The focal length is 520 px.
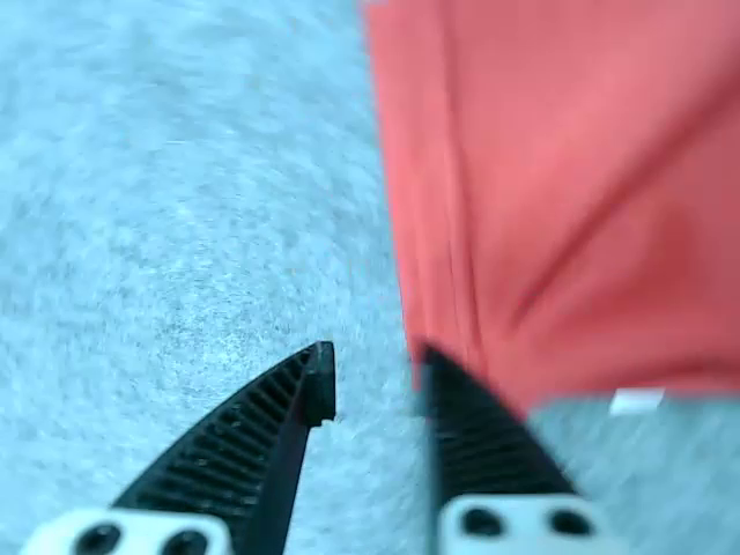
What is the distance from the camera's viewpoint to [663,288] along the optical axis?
0.165 metres

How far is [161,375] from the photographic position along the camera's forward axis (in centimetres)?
20.6

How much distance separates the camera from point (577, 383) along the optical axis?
16.5cm

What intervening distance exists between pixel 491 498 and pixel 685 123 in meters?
0.138

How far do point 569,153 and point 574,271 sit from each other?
0.122 feet

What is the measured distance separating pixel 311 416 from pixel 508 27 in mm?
131

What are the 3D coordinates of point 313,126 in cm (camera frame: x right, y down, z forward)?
(-1.5, -5.0, 18.0)

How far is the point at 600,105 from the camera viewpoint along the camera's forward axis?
0.535 ft

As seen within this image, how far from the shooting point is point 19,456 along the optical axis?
22.5 centimetres

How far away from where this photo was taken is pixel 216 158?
0.189 metres

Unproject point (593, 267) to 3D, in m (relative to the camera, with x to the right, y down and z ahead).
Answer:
(0.074, -0.001, 0.164)

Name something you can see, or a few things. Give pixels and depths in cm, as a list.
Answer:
- red shirt [578, 197]: 16.6 cm

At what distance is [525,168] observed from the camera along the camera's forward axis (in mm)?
169

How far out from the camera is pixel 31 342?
215 mm

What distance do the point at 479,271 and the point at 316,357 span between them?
0.232 feet
